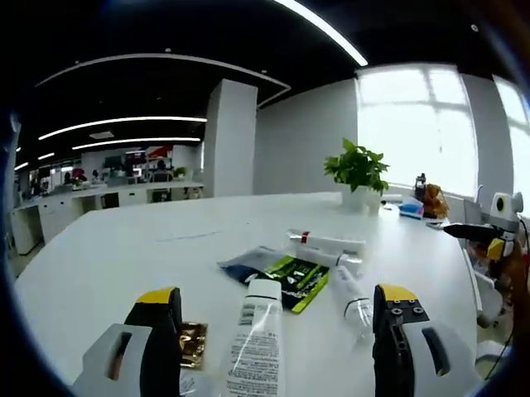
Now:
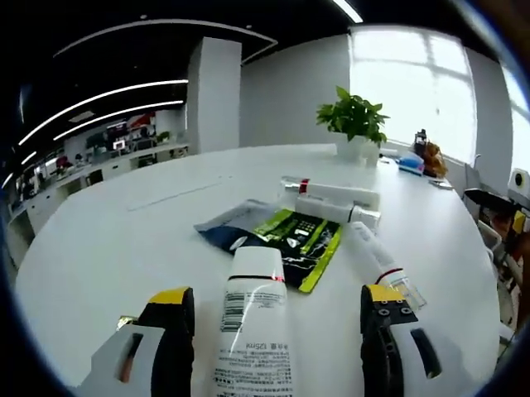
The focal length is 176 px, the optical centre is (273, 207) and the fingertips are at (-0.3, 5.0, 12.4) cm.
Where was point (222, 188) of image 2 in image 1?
[238, 234]
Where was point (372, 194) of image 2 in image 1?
[359, 245]
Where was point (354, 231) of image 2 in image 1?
[336, 272]
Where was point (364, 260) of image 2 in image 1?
[340, 293]
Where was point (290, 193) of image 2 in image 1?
[293, 243]
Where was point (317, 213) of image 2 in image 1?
[313, 260]
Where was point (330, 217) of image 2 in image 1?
[322, 263]
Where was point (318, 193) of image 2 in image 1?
[315, 243]
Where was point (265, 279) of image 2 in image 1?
[269, 298]
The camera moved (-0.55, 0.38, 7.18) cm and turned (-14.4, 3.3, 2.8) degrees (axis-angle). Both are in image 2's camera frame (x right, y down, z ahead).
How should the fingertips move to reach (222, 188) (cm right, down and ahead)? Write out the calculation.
Same point in image 1: (238, 234)
Lens distortion: small
With the camera's turn undone = (238, 234) rotated by (14.4, -3.3, -2.8) degrees = (228, 192)
Parallax in x = 228 - 222 = 6 px, too small to triangulate
Estimated depth ≈ 34.4 cm
Right of the camera ≈ -10.3 cm
Down from the camera ≈ -3.8 cm
From the fingertips = (right, down, depth) - fingertips = (-10.3, -3.8, 34.4) - (-0.3, 5.0, 12.4) = (-10.0, -8.8, 22.0) cm
Between the fingers? no
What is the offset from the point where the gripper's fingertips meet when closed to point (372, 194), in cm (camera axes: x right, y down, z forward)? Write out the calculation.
Same point in image 1: (359, 245)
Lens distortion: large, but it has little effect on this depth
With the camera's turn undone = (359, 245) rotated by (14.4, -3.3, -2.8) degrees = (346, 196)
Parallax in x = 346 - 372 = -26 px
Pixels from centre = 346 - 273 = 73 px
Depth = (focal length * move right - pixels from centre * move ahead) / parallax = (176 * (-0.55) - 73 * 7.18) / (-26) = (-96.8 - 524.14) / (-26) = -620.94 / (-26) = 23.9 cm
Right of the camera ≈ 15.3 cm
Down from the camera ≈ -2.0 cm
From the fingertips = (right, down, depth) - fingertips = (15.3, -2.0, 23.9) - (-0.3, 5.0, 12.4) = (15.6, -7.0, 11.5) cm
Between the fingers? no
